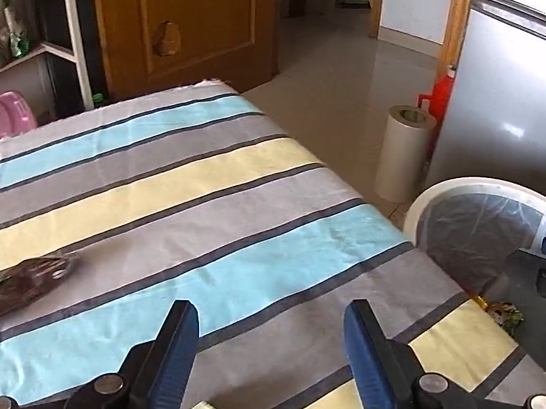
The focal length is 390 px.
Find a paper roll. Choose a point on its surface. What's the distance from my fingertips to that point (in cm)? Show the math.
Where the fingertips would meet: pixel (273, 309), depth ~ 13.1 cm
Paper roll: pixel (409, 124), depth ~ 90.6 cm
Forward = object depth - fingertip depth = 90.6 - 13.1 = 77.5 cm
Right of the fingertips ~ 33.7 cm
Down from the fingertips ~ -24.3 cm
Total distance = sqrt(forward**2 + right**2 + down**2) = sqrt(77.5**2 + 33.7**2 + (-24.3)**2) = 87.9 cm
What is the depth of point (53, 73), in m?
1.103
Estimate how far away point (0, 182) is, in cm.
28.2
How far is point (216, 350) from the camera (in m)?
0.185
